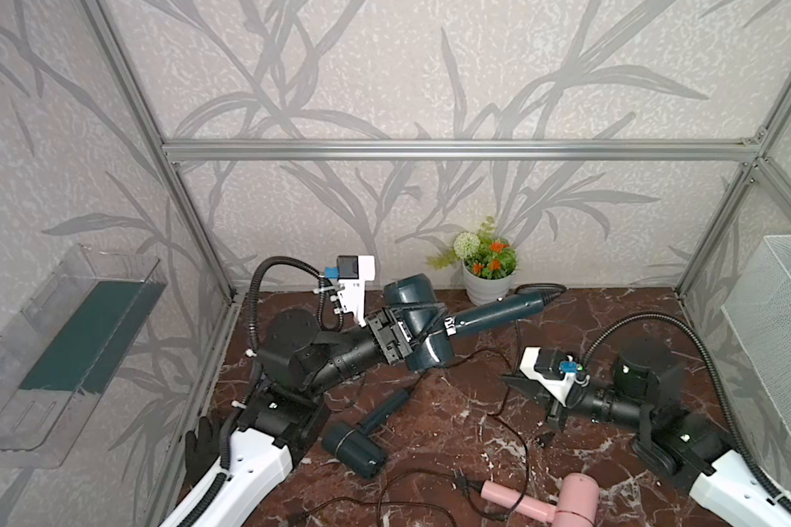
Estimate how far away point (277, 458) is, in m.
0.508
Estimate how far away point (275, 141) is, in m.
0.960
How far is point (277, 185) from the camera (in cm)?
104.2
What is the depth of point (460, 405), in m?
1.018
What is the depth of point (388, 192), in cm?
105.7
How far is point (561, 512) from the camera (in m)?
0.827
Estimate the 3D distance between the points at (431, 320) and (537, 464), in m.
0.470
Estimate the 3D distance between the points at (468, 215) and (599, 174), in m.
0.296
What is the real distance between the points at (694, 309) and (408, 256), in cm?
75.3
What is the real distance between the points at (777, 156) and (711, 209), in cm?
17.4
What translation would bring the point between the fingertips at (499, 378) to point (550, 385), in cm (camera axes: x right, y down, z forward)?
4.9, 0.0, -9.9
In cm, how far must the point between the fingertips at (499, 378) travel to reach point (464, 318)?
11.2
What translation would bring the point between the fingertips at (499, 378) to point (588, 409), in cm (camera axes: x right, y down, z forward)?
10.2, 3.2, -7.5
